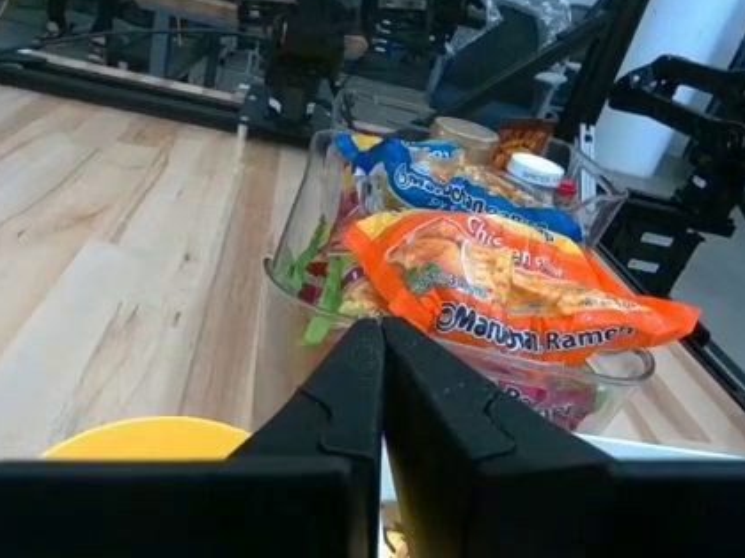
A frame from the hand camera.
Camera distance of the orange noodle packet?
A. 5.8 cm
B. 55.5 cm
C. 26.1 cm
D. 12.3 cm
C
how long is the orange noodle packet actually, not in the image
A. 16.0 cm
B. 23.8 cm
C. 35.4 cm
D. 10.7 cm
A
